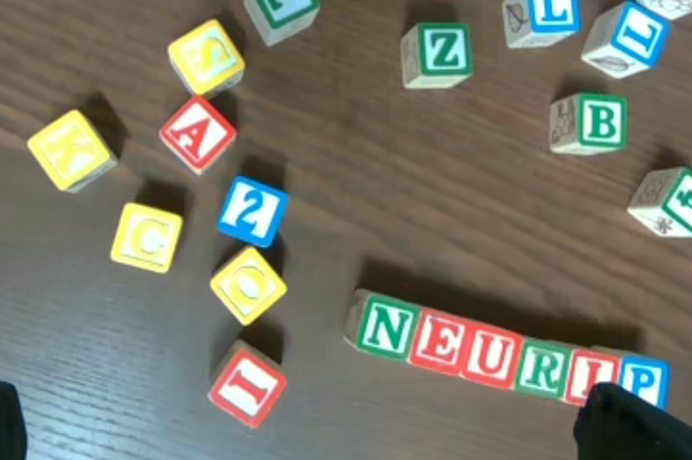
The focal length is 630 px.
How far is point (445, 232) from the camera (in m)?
0.366
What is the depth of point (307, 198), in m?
0.355
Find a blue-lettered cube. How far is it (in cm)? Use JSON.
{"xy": [625, 43], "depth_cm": 35.5}
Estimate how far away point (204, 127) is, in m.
0.319
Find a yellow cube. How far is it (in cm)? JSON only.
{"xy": [246, 284], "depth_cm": 31.9}
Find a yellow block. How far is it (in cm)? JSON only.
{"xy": [148, 229], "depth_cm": 31.3}
